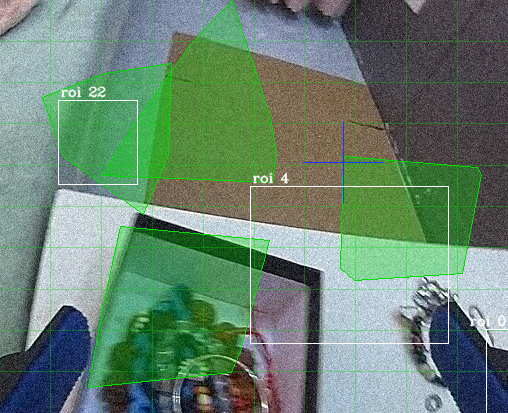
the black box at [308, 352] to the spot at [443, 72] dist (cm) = 108.5
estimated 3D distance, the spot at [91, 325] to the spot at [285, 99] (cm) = 109.1
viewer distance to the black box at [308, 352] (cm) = 21.0
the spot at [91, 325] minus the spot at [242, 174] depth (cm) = -76.5
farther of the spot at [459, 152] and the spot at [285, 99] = spot at [285, 99]
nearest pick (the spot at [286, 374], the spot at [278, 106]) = spot at [286, 374]
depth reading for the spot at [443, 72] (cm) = 107.4
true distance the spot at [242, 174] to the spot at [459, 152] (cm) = 54.0
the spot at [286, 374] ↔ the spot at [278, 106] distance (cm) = 104.4
